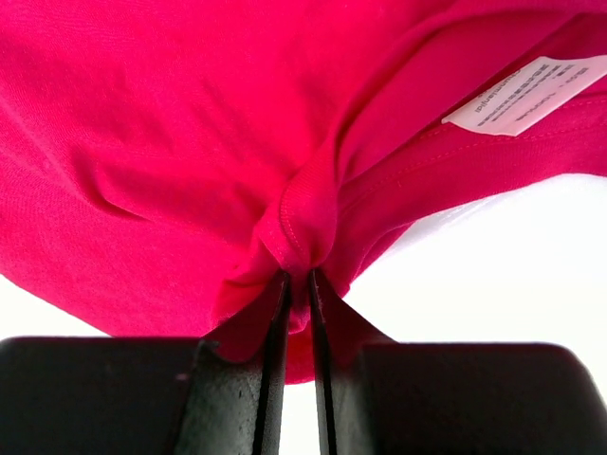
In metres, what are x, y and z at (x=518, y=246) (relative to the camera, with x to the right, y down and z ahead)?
(0.082, 0.008, 0.141)

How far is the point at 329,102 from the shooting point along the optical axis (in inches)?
4.62

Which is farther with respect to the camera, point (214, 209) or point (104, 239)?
point (104, 239)

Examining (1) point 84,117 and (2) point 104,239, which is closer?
(1) point 84,117

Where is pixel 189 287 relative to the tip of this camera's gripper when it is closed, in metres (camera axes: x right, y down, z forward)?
(-0.050, 0.010, 0.020)

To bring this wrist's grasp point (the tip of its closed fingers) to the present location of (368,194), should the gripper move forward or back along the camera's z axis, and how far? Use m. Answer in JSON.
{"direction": "back", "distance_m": 0.022}

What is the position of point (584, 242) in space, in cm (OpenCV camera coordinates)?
(10.3, 0.6, 13.6)

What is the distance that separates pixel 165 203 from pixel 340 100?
0.08m

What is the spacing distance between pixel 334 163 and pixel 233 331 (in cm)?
6.1

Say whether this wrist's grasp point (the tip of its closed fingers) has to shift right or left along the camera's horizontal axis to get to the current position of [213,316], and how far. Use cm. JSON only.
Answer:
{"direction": "left", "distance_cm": 3.6}

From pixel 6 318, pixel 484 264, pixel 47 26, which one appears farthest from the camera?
pixel 6 318

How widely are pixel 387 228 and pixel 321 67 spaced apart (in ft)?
0.19

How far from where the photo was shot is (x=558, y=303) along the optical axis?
15.4cm

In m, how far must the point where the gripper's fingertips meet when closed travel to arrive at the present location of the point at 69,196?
0.10

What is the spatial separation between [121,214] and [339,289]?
0.309 ft

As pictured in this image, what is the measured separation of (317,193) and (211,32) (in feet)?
0.19

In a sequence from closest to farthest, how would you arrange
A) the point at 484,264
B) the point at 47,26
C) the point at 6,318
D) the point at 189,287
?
1. the point at 47,26
2. the point at 484,264
3. the point at 189,287
4. the point at 6,318

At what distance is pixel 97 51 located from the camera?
11.8cm

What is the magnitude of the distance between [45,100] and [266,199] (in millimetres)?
82

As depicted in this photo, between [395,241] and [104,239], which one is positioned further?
[104,239]

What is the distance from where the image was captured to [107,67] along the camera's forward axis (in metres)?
0.12

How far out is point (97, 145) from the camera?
132 mm

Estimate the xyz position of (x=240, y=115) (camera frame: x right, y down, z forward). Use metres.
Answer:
(-0.021, -0.037, 0.123)

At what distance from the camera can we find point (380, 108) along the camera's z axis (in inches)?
4.33

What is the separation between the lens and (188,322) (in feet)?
0.60

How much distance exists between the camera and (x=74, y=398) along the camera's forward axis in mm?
30

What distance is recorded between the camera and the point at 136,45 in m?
0.12
